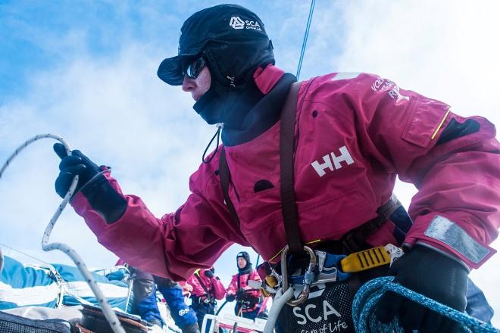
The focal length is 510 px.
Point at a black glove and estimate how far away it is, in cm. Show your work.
Location: (93, 188)
Edges: (54, 150), (121, 216)
Size in the image = √((121 - 54)² + (216 - 150)²) = 94 px
Physical size ≈ 21.4 cm
Distance = focal length × physical size / size in the image = 510 × 21.4 / 94 = 116.1 cm
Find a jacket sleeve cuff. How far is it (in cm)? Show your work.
Location: (449, 240)
Edges: (413, 225), (489, 256)
Size in the image = √((489 - 413)² + (256 - 225)²) = 82 px
Physical size ≈ 13.6 cm
Distance = focal length × physical size / size in the image = 510 × 13.6 / 82 = 84.6 cm
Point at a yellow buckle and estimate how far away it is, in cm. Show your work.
Location: (365, 259)
Edges: (341, 266), (389, 254)
Size in the image = √((389 - 341)² + (266 - 254)²) = 49 px
Physical size ≈ 9.5 cm
Distance = focal length × physical size / size in the image = 510 × 9.5 / 49 = 98.9 cm
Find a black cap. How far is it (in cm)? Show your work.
Location: (209, 33)
Edges: (157, 71), (253, 12)
Size in the image = √((253 - 157)² + (71 - 12)²) = 113 px
Physical size ≈ 29.1 cm
Distance = focal length × physical size / size in the image = 510 × 29.1 / 113 = 131.3 cm
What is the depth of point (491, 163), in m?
0.908
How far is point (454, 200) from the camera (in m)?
0.878
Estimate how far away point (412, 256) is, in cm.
86.2
